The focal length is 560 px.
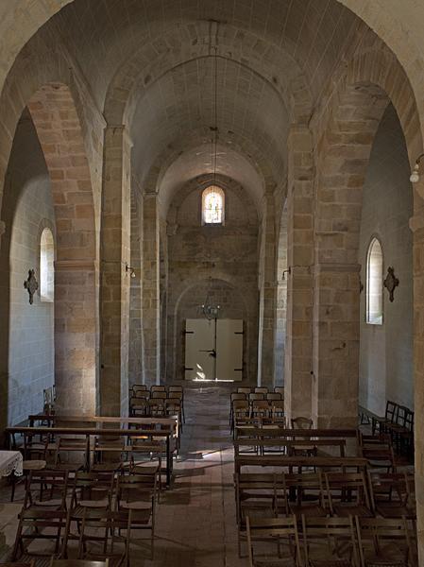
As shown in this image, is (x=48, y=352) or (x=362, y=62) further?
(x=48, y=352)

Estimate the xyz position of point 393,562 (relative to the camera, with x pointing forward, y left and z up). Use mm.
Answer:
(5066, -1631, -2511)

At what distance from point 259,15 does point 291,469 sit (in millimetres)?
7534

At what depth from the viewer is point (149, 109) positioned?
44.2 ft

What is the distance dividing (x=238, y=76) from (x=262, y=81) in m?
0.72

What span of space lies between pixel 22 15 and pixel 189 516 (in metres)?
6.33

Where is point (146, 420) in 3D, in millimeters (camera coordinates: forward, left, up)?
(9352, 1082, -2266)

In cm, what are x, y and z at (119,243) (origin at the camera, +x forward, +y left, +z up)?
(1083, 178, 77)

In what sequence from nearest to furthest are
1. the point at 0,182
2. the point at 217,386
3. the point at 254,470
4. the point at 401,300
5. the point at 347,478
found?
1. the point at 0,182
2. the point at 347,478
3. the point at 254,470
4. the point at 401,300
5. the point at 217,386

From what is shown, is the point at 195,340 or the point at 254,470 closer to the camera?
the point at 254,470

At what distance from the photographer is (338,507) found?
21.9ft

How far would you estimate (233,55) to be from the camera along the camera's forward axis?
11.5 m

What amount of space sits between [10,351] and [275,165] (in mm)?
8968

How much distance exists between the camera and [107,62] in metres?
10.1

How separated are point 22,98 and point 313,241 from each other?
19.1 feet

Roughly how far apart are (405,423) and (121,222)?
23.8 ft

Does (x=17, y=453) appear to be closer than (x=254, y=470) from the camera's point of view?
Yes

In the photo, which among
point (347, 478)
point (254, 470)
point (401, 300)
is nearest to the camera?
point (347, 478)

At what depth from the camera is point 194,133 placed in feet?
56.0

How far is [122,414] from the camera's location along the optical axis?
10938 mm

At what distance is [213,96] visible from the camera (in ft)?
48.0

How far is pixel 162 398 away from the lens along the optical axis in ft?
42.1

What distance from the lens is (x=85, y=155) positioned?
946 centimetres
